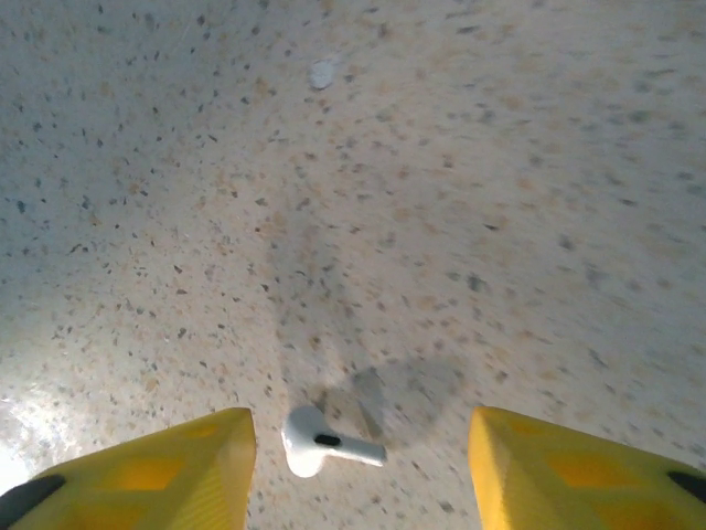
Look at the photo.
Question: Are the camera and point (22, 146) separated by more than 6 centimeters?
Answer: yes

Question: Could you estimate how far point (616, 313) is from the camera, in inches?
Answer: 4.6 inches.

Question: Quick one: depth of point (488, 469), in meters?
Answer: I'd estimate 0.081 meters.

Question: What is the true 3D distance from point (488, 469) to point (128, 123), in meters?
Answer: My estimate is 0.140 meters.

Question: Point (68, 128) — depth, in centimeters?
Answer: Approximately 14.1 centimeters.

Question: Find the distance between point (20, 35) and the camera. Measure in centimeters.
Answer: It's roughly 13.9 centimeters from the lens.

